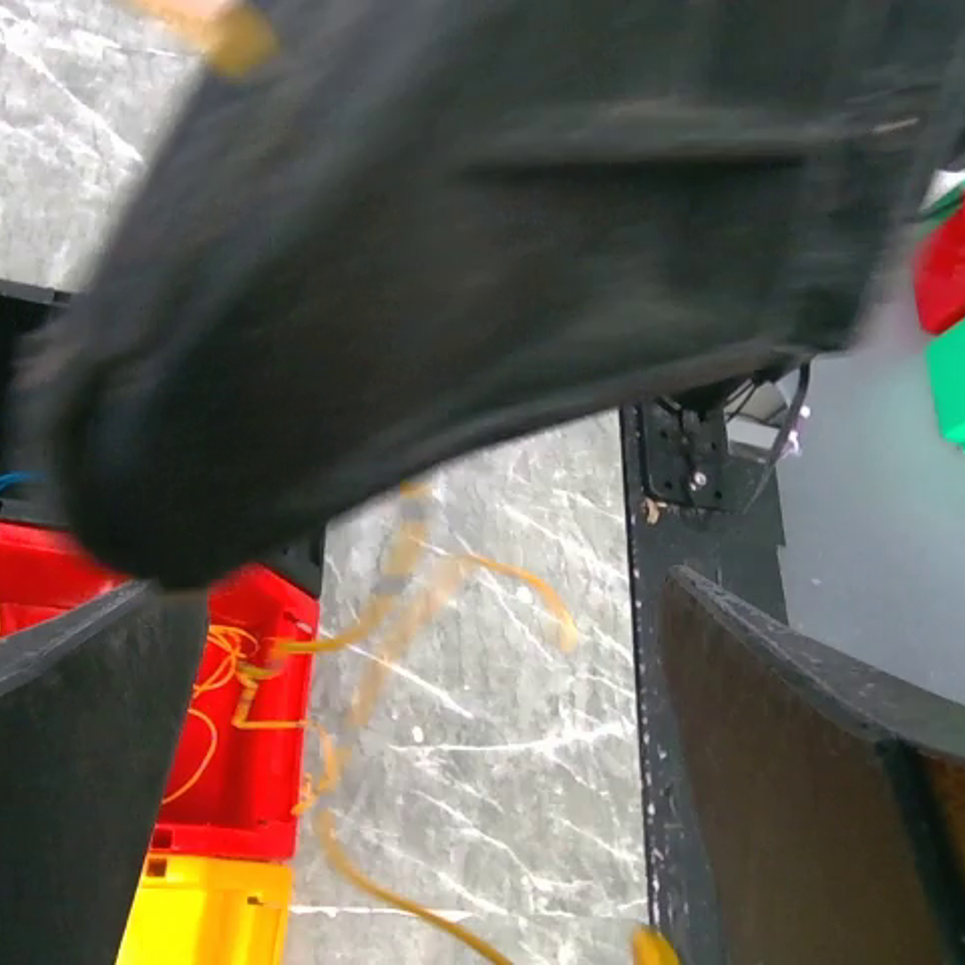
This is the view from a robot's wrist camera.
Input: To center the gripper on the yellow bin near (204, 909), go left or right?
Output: left
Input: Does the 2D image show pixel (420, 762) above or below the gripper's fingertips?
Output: below
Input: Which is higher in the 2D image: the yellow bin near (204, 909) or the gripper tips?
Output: the gripper tips
